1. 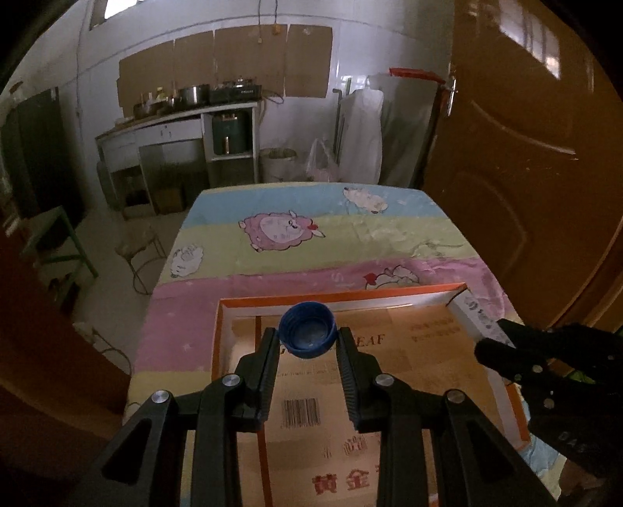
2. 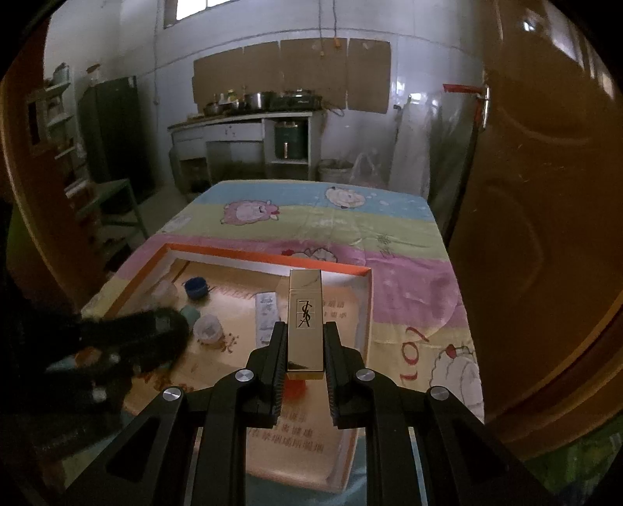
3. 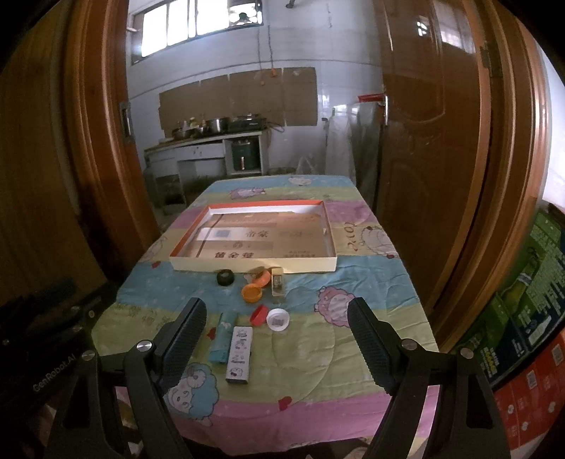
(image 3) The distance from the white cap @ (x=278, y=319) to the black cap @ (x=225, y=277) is 4.7 inches.
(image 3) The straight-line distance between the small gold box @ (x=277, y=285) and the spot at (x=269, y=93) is 87.0 inches.
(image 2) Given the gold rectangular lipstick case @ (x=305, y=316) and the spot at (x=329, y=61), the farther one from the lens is the spot at (x=329, y=61).
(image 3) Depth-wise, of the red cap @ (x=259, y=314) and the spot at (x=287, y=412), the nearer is the spot at (x=287, y=412).
